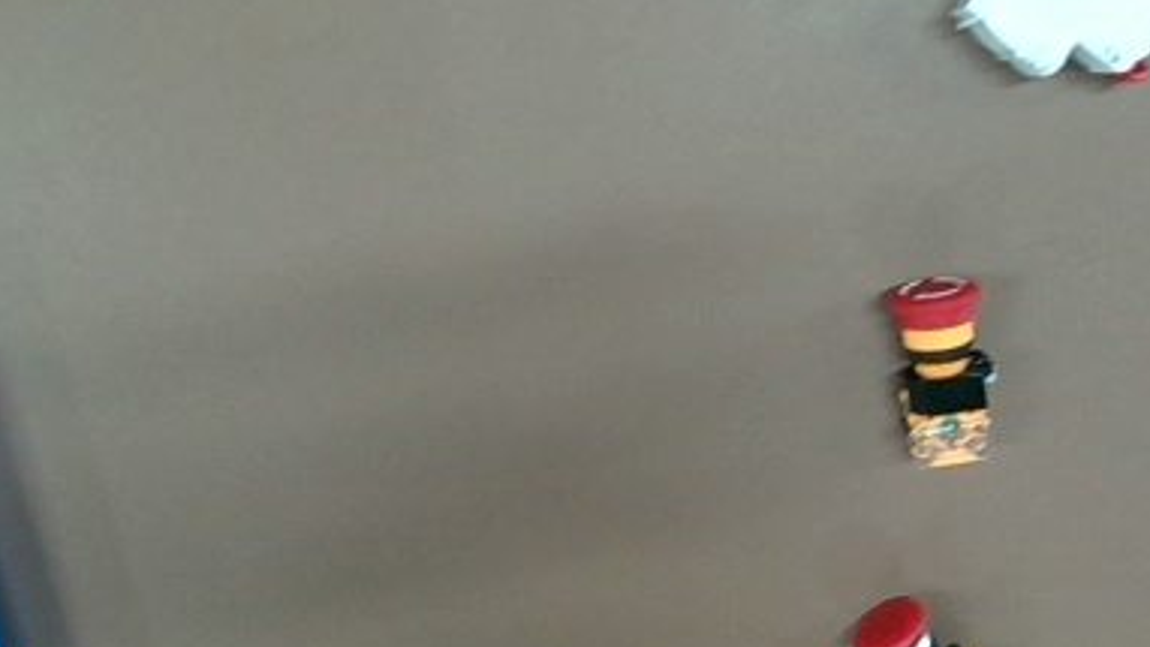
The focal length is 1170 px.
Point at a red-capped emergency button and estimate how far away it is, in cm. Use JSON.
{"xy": [940, 302], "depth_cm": 48.0}
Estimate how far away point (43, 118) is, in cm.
50.4
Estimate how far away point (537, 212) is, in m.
0.506
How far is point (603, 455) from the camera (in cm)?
53.7
